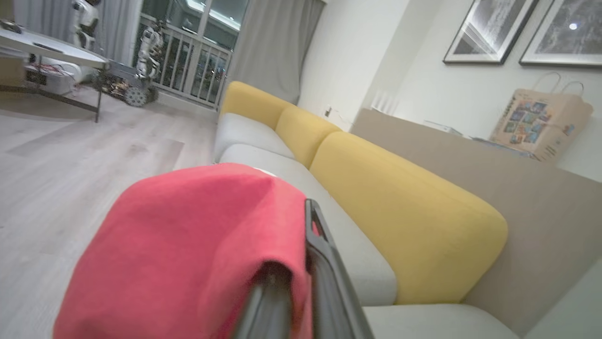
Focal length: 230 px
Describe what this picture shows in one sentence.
A gripper holds a piece of red cloth in a living room with a yellow and grey sofa, framed pictures on the wall, and a balcony door with grey curtains in the background.

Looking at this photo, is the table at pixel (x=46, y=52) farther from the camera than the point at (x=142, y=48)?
no

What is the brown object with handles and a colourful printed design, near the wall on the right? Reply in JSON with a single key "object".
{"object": "paper bag"}

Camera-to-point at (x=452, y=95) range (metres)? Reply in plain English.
Depth: 1.63 meters.

